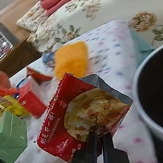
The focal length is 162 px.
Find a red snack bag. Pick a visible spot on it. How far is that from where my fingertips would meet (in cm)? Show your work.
Where the fingertips would meet: pixel (99, 139), depth ≈ 12.9 cm
Red snack bag: pixel (84, 116), depth ≈ 10.6 cm
Forward = object depth − fingertip depth = 10.6 − 12.9 = -2.3 cm
Right of the fingertips ≈ -1.0 cm
Down from the fingertips ≈ -2.2 cm
Distance = √(forward² + right² + down²) = √((-2.3)² + (-1.0)² + (-2.2)²) = 3.3 cm
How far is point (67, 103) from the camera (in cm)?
10.3
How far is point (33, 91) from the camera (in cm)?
25.0
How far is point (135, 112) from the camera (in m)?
0.18
